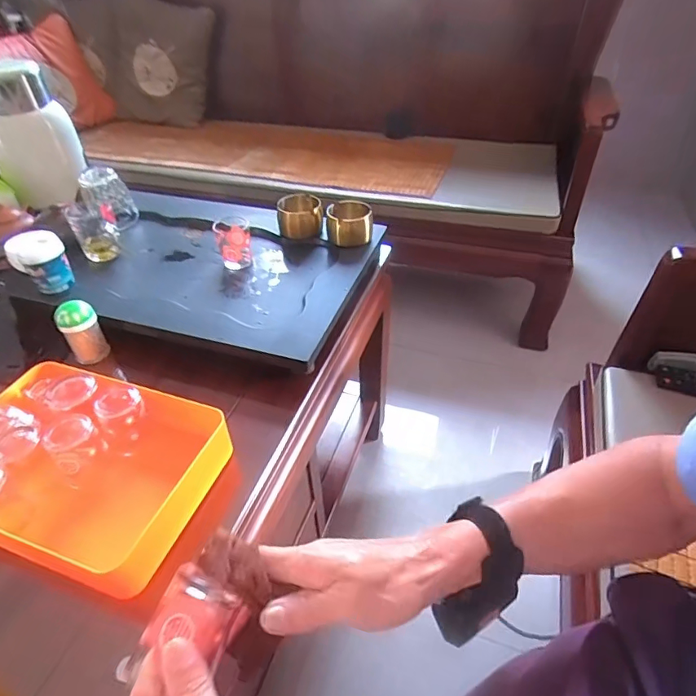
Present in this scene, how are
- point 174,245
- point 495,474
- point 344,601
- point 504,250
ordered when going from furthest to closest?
point 504,250, point 495,474, point 174,245, point 344,601

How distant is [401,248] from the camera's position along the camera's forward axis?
1.37 metres

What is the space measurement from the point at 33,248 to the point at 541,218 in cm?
108.2

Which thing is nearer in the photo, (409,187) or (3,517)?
(3,517)

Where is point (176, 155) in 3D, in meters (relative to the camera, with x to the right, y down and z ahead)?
(-0.568, -0.638, 1.565)

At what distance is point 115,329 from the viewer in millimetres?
678

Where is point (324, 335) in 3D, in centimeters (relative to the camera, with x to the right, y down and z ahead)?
(-3.2, -1.7, 64.6)

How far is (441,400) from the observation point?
1494mm

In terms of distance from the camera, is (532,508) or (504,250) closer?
(532,508)

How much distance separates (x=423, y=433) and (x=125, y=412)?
4.237ft

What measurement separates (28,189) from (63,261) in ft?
0.97

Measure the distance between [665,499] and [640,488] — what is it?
0.068 feet

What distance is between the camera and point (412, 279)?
1493 mm

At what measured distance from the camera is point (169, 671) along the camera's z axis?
27.5 cm

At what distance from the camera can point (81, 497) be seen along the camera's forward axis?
51.2cm

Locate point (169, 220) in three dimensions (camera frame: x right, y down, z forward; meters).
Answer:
(-0.343, -0.244, 0.906)

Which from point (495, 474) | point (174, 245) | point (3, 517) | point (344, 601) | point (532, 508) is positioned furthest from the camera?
point (495, 474)

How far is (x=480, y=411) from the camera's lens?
1.50 metres

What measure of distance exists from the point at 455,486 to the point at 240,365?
682mm

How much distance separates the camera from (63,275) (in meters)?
0.70

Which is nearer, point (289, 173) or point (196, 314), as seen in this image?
point (196, 314)

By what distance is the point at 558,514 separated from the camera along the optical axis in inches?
13.95

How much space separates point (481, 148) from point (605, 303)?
635 millimetres
